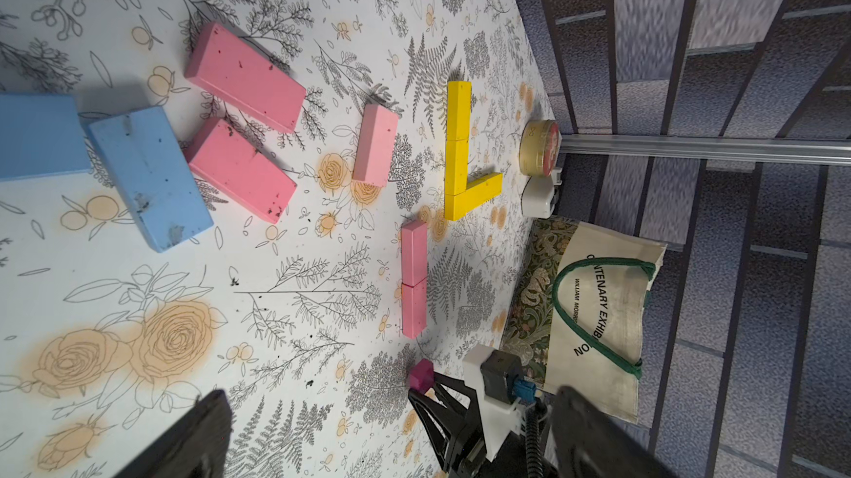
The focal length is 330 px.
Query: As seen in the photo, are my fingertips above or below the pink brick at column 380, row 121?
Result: In the photo, the fingertips are below the pink brick at column 380, row 121.
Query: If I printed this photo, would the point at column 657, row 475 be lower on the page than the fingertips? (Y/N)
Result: Y.
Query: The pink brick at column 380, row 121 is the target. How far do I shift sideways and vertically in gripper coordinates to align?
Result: The sideways and vertical offset from the gripper's axis to the pink brick at column 380, row 121 is 0.5 centimetres left and 3.2 centimetres up.
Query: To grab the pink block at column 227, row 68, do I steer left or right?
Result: Going by the photo, left.
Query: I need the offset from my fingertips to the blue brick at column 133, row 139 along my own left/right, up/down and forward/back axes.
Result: Move 11.1 centimetres left, 5.1 centimetres up and 8.1 centimetres forward.
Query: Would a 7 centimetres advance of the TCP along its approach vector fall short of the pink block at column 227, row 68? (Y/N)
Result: Y
